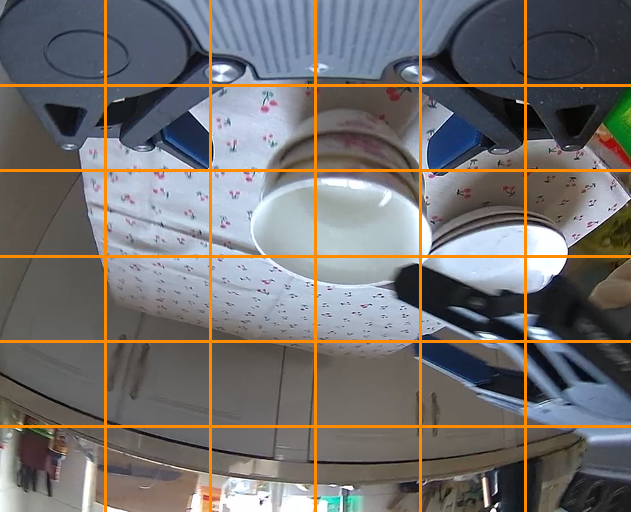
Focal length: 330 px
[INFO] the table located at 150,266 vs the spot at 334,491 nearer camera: the table located at 150,266
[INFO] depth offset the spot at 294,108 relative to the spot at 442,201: -6.9cm
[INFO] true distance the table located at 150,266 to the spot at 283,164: 32.3cm
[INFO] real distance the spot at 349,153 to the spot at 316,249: 9.3cm
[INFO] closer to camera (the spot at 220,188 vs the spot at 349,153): the spot at 349,153
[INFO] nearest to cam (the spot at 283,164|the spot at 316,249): the spot at 283,164
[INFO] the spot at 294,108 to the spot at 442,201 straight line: 16.1cm
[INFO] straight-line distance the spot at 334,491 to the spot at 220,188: 127.5cm
